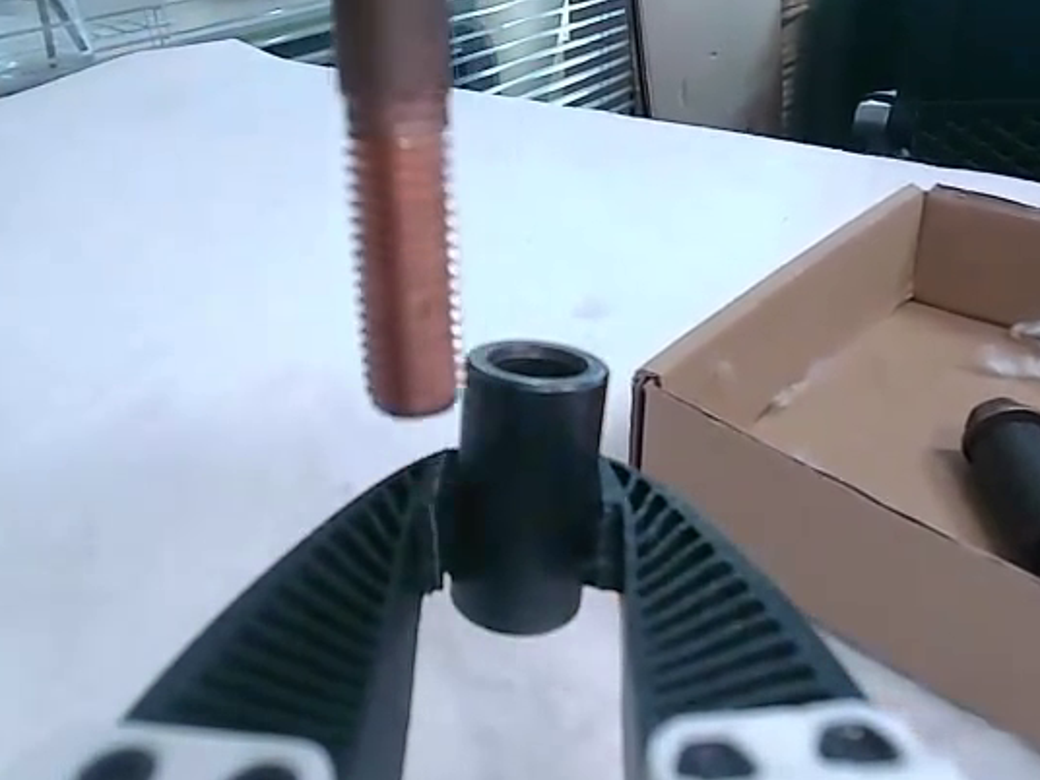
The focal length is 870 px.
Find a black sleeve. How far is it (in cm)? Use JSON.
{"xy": [532, 406], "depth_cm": 11.3}
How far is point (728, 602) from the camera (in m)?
0.098
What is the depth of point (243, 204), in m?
0.451
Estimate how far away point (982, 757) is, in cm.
16.4
